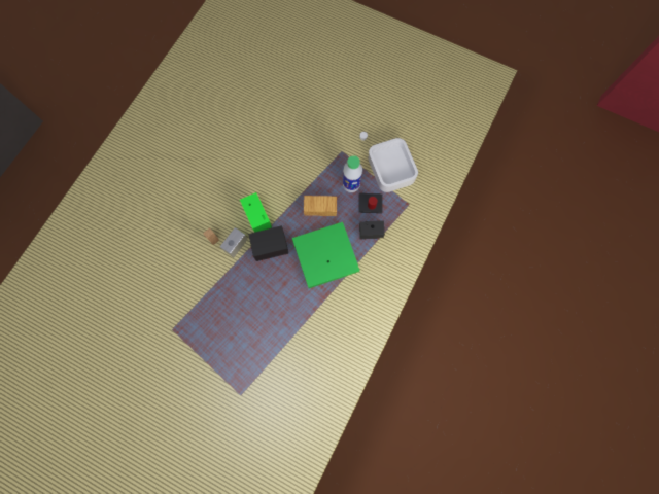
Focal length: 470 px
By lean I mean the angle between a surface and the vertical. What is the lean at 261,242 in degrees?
90

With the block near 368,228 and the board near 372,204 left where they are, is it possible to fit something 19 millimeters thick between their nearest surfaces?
Yes.

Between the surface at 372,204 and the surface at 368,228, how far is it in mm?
66

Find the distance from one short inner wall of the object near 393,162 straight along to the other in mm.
112

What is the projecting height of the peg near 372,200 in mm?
33

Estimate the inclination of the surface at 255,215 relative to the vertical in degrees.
90

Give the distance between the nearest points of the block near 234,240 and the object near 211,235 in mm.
27

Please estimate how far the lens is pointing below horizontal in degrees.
74

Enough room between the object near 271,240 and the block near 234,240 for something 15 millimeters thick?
No.

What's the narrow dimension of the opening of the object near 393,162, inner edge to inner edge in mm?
90

